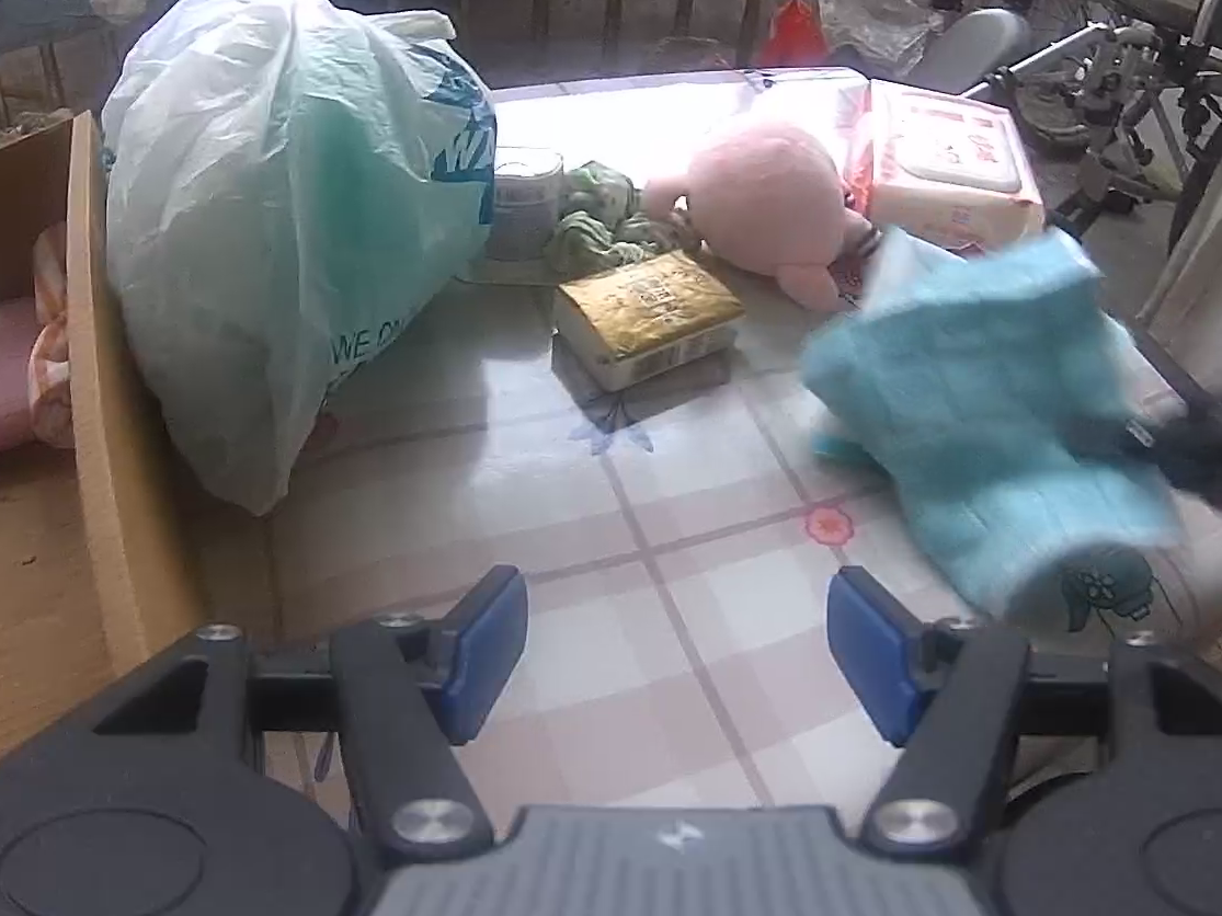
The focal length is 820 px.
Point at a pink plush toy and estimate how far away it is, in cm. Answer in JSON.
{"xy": [764, 191], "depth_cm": 41.4}
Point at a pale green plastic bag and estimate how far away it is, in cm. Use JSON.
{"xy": [295, 151], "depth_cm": 24.6}
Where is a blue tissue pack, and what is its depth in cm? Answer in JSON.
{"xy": [964, 369], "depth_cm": 31.9}
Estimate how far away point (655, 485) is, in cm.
33.8
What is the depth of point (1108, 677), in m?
0.083
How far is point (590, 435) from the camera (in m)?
0.352
